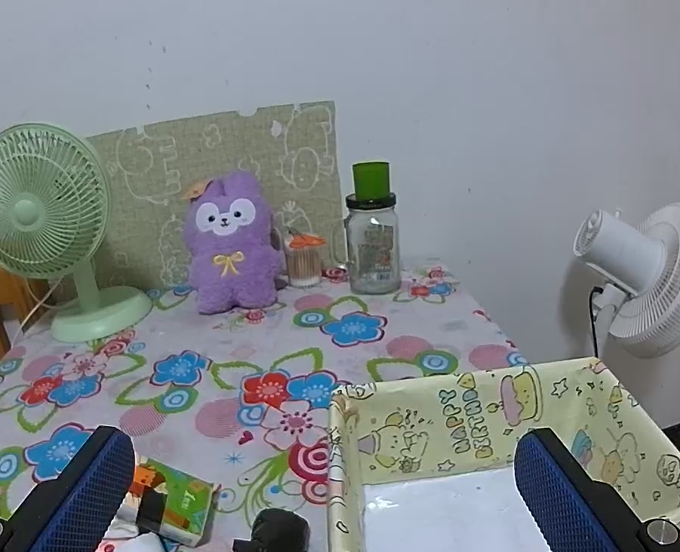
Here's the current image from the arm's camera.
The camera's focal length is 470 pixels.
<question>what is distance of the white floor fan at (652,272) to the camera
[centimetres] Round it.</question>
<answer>around 66 centimetres</answer>
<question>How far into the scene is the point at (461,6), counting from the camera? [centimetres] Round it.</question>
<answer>around 68 centimetres</answer>
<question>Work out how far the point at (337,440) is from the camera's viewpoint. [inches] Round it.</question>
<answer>around 10 inches</answer>
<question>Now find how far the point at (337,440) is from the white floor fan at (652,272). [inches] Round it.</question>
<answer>around 27 inches</answer>
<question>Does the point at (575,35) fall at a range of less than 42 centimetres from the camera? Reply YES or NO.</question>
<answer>NO</answer>
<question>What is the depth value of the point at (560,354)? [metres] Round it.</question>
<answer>around 0.93 metres</answer>
